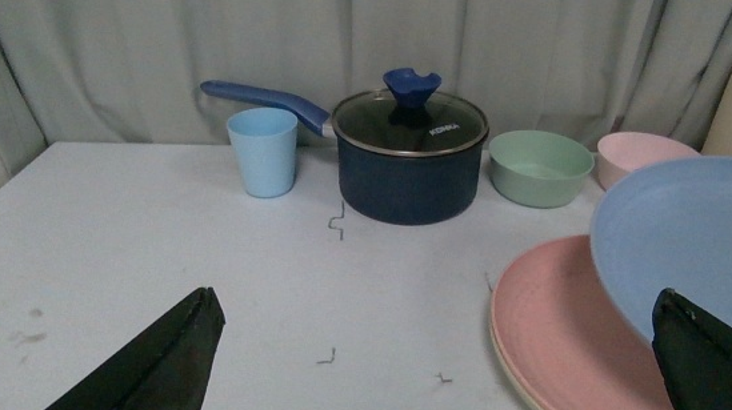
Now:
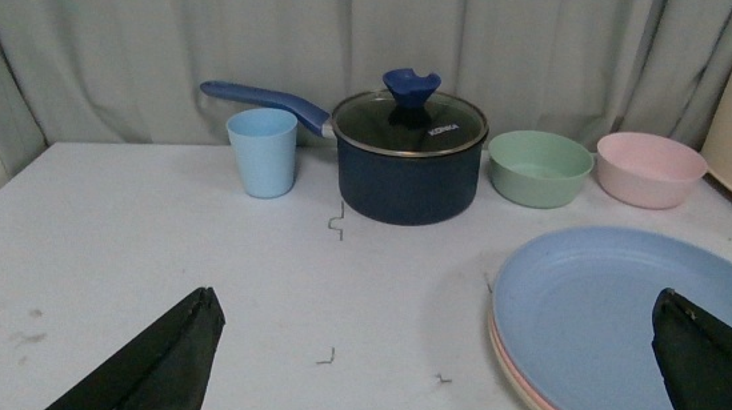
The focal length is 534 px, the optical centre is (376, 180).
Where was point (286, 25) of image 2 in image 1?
[286, 25]
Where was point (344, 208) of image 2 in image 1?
[345, 207]
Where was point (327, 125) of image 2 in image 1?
[327, 125]
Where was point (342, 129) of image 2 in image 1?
[342, 129]
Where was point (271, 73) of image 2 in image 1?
[271, 73]
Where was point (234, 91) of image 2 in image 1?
[234, 90]
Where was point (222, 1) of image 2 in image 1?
[222, 1]
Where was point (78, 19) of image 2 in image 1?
[78, 18]
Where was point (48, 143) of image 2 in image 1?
[48, 142]
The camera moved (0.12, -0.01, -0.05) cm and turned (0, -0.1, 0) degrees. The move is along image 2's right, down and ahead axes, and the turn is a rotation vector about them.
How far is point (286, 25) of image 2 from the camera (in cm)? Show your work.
Same point in image 1: (286, 25)
Lens distortion: small
With the camera's turn undone = (286, 25) rotated by (0, 0.1, 0) degrees = (287, 25)
Parallax in x = 287 - 286 = 1 px, too small to triangulate
Depth ≈ 59.2 cm
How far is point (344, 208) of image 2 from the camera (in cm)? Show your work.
Same point in image 1: (345, 207)
Lens distortion: small
With the camera's turn undone = (345, 207) rotated by (0, 0.1, 0) degrees = (346, 207)
Parallax in x = 346 - 344 = 2 px, too small to triangulate
Depth ≈ 59.6 cm
